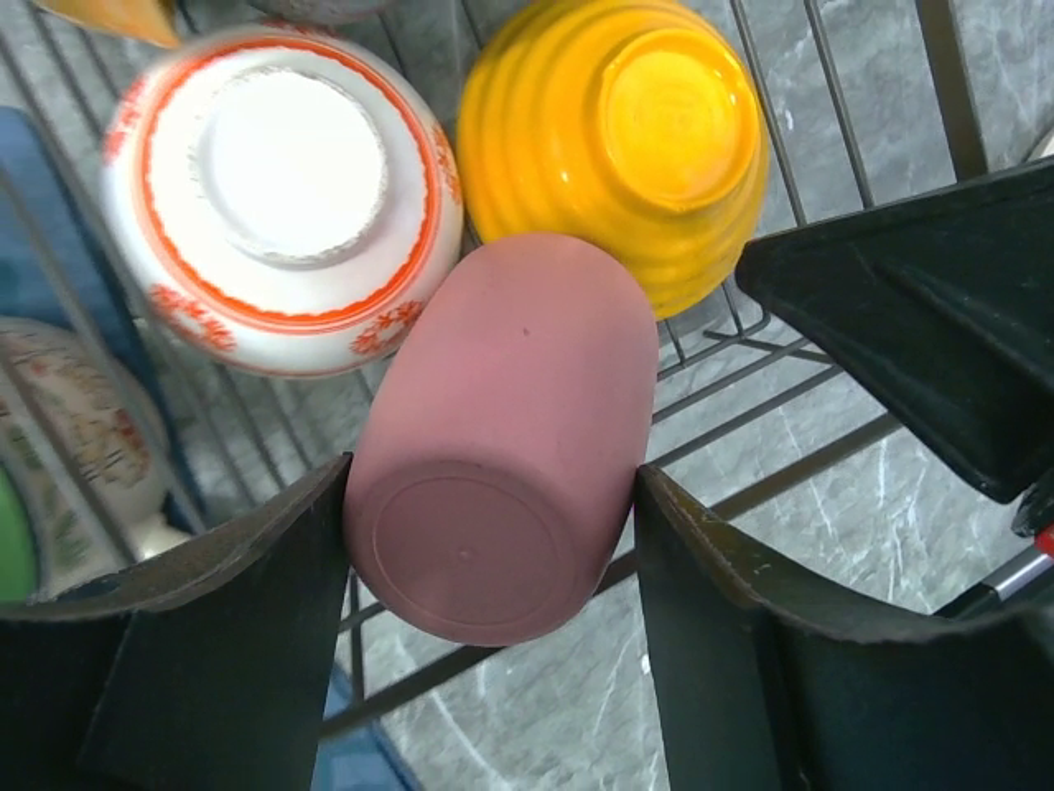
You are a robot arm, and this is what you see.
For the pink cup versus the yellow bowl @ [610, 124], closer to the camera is the pink cup.
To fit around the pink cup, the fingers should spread 5.8 cm.
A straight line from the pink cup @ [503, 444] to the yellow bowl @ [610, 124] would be 12.7 cm long.
